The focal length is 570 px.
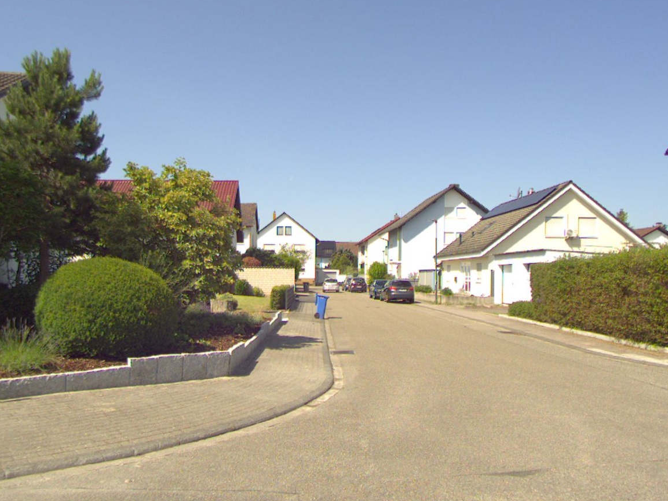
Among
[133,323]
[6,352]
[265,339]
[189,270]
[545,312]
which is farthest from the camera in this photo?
[545,312]

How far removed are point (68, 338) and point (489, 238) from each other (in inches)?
1327

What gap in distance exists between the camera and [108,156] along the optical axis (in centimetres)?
1259

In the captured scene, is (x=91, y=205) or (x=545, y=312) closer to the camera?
(x=91, y=205)

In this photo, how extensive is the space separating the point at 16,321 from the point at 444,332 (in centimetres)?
1096

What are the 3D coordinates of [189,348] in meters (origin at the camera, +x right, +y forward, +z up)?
(-2.46, 9.41, -1.60)

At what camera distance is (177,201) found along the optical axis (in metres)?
11.5

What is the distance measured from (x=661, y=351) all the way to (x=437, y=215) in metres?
53.4

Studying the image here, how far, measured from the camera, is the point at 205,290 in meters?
12.9

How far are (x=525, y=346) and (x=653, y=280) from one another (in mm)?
3012

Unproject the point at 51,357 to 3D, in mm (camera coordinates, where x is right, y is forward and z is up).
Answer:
(-3890, 7370, -1415)

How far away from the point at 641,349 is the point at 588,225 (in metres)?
27.9

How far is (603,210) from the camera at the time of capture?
128ft

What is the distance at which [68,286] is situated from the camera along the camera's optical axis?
7816 millimetres

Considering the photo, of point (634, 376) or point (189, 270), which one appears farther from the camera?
point (189, 270)

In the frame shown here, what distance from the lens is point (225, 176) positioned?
1699 inches

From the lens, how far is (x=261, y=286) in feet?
115

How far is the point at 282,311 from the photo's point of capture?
2254 centimetres

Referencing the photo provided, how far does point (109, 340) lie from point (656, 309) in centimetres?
1183

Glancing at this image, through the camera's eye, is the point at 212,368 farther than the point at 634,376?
No

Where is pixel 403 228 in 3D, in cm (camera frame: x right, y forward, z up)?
(754, 6575, 236)

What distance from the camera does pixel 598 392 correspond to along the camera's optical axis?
8198mm

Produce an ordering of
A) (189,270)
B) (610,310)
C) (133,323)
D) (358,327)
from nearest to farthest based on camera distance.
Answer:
(133,323) < (189,270) < (610,310) < (358,327)
